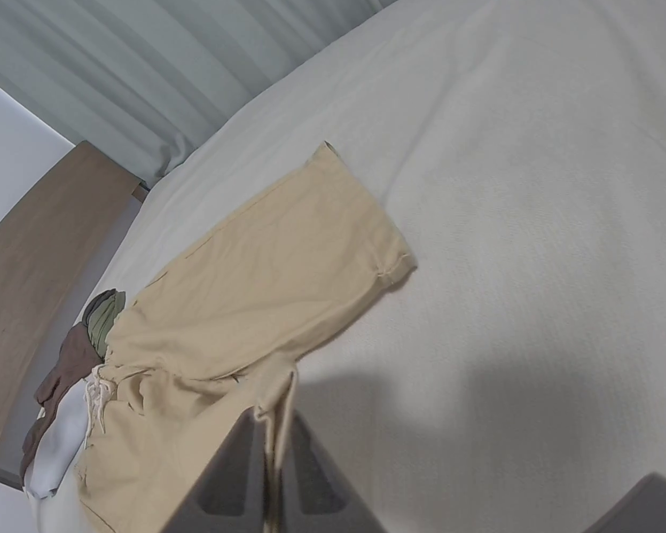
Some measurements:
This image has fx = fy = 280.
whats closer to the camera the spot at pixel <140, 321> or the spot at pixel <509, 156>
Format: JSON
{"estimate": "spot at pixel <509, 156>"}
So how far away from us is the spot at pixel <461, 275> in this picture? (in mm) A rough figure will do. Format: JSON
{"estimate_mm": 155}
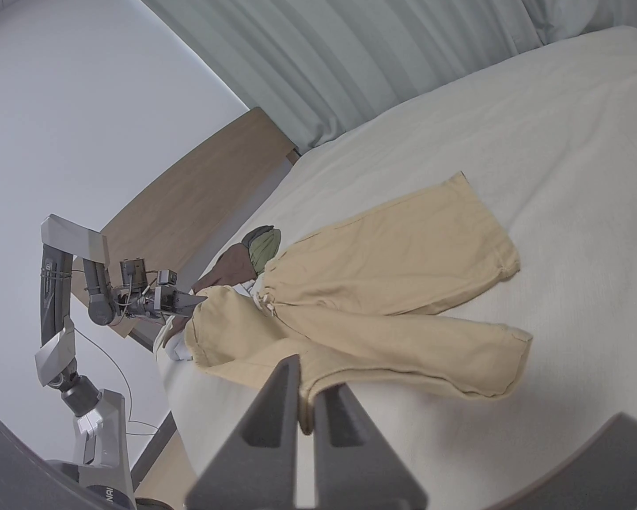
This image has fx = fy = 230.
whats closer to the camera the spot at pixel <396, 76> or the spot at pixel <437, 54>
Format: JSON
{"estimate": "spot at pixel <437, 54>"}
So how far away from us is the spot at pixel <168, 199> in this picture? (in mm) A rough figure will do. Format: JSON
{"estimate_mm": 966}
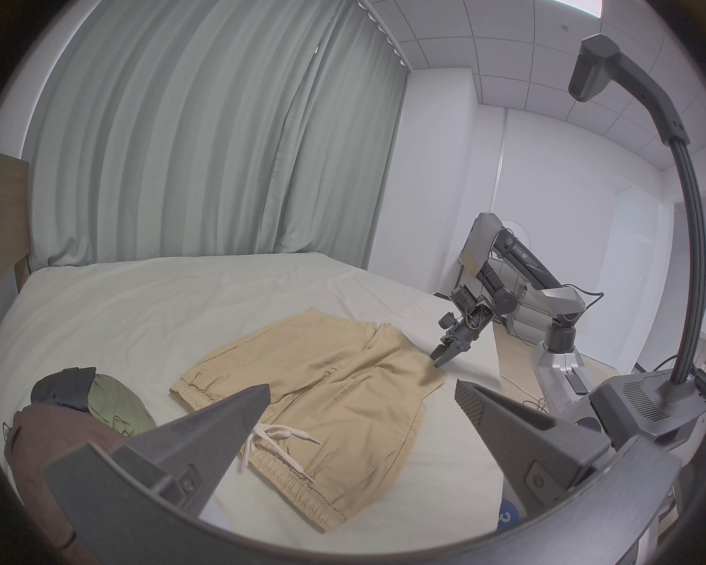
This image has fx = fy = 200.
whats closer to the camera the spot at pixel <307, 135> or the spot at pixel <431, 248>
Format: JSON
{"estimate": "spot at pixel <307, 135>"}
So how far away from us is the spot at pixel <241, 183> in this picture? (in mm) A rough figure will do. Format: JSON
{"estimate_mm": 1053}
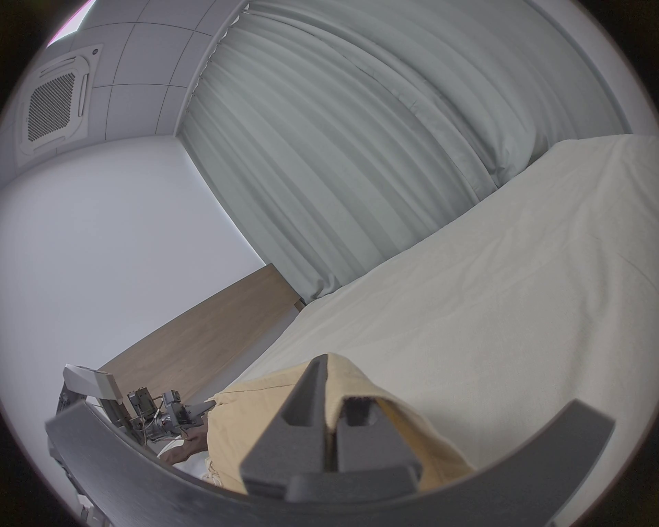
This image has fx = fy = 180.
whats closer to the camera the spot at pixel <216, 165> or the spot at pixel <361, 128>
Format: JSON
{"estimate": "spot at pixel <361, 128>"}
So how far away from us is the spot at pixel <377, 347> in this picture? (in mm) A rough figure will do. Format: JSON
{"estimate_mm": 368}
